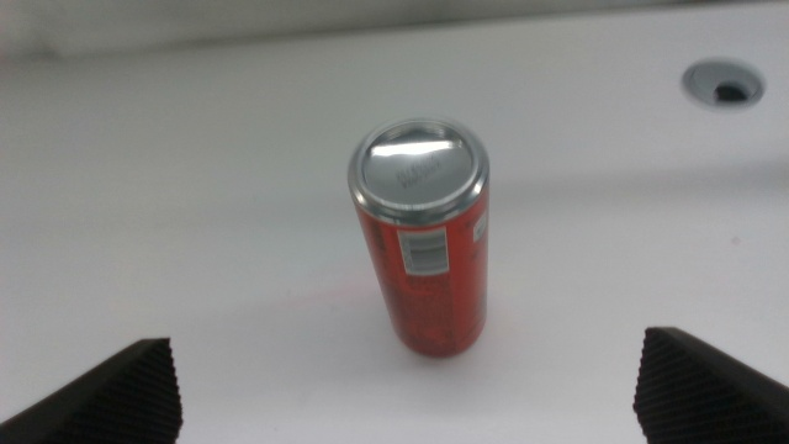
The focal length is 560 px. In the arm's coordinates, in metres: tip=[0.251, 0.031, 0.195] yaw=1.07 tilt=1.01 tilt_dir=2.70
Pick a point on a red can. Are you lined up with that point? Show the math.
Red can: pixel (421, 234)
Where the gripper would land if it went straight down: below the picture
Error right in the picture ~ -0.002 m
Error up in the picture ~ 0.083 m
Picture right, in the arm's axes = (cos(yaw), sin(yaw)) = (cos(1.07), sin(1.07)) = (0.480, 0.877)
Picture up, in the arm's axes = (-sin(yaw), cos(yaw)) = (-0.877, 0.480)
Move = error right * picture right + error up * picture up = -0.002 * (0.480, 0.877) + 0.083 * (-0.877, 0.480) = (-0.074, 0.038) m
New position = tip + move = (0.251, 0.031) + (-0.074, 0.038) = (0.177, 0.069) m
Length of the move = sqrt((-0.074)**2 + 0.038**2) = 0.083 m
Lined up (within 0.02 m)? 0.083 >= 0.02, so no
